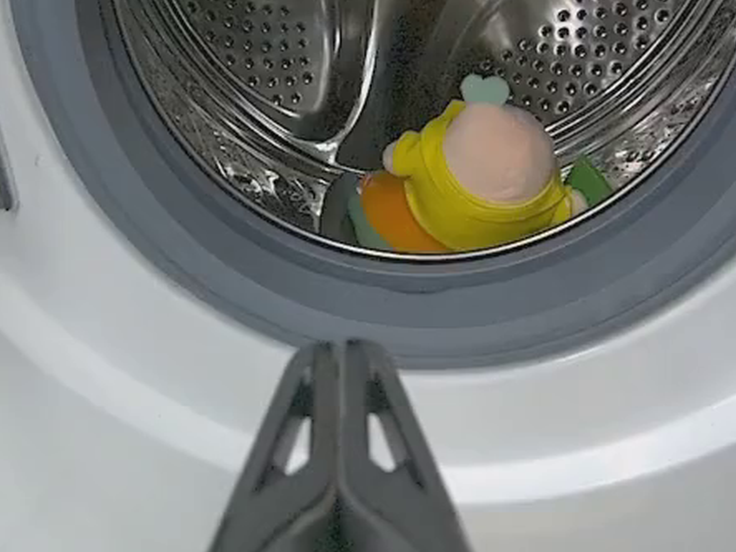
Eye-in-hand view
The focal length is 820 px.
the point at (589, 421) depth value - 42.4 cm
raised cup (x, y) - Not in view
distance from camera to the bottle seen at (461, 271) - Bottle not found
distance from camera to the point at (549, 9) - 67.1 cm
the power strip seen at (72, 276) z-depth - Not in frame
distance between the plush seen at (474, 178) and the point at (508, 169) - 2.1 cm
